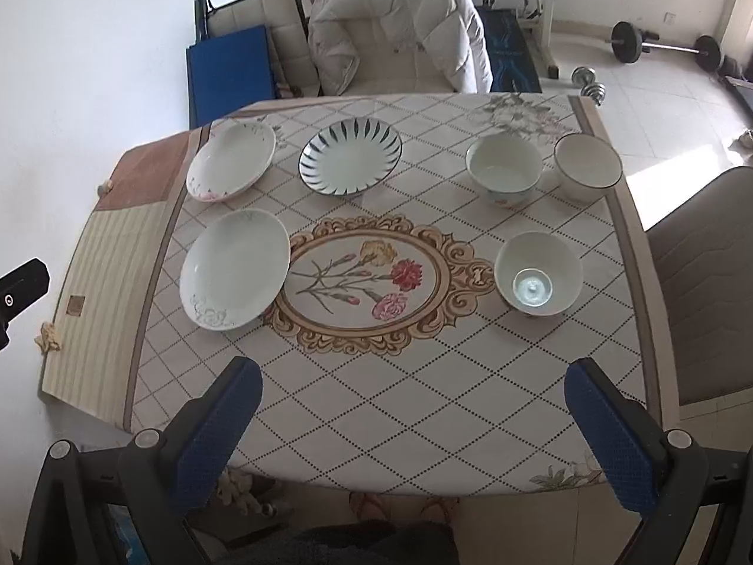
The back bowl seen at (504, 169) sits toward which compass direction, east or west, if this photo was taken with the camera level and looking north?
east
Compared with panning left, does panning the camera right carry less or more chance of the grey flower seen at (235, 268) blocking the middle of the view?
less
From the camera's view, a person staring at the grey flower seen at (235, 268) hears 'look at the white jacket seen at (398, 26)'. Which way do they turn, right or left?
right
